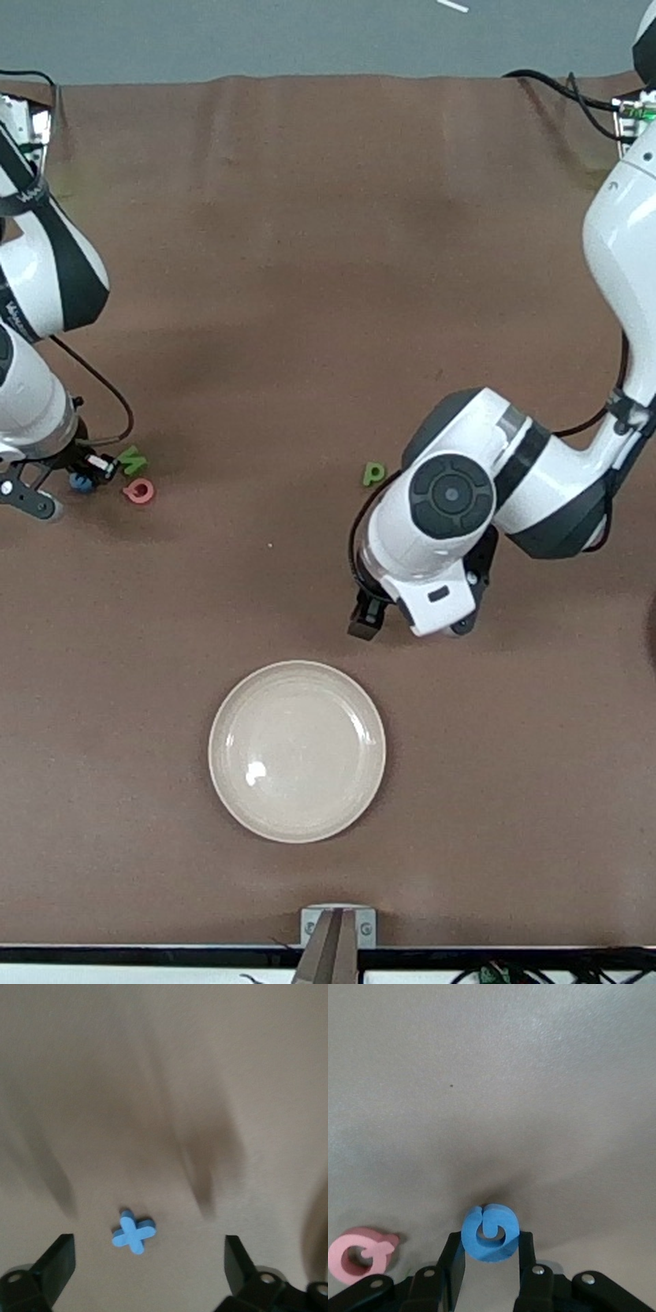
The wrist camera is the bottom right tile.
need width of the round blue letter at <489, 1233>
approx. 3.0 centimeters

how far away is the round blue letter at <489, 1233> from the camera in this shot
approx. 14.6 centimeters

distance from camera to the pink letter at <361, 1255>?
approx. 15.8 centimeters

